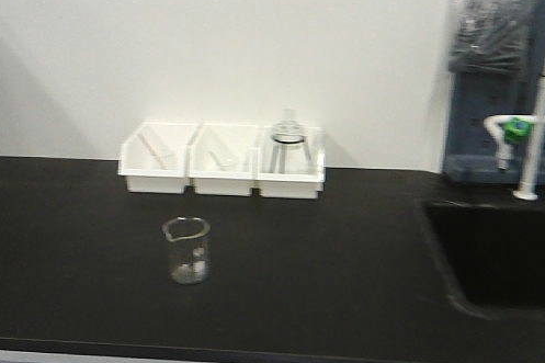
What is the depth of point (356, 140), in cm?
141.3
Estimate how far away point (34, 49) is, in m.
1.41
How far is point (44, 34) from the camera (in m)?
1.39
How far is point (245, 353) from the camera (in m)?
0.81
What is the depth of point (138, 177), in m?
1.26
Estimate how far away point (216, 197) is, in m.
1.28
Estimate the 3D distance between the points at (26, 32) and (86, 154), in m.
0.34
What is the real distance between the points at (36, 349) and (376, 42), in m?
1.01
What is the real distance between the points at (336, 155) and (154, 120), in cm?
49.3
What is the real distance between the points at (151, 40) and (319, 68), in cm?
42.8
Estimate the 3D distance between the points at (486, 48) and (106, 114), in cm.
95.4
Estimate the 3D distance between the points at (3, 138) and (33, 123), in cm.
10.6
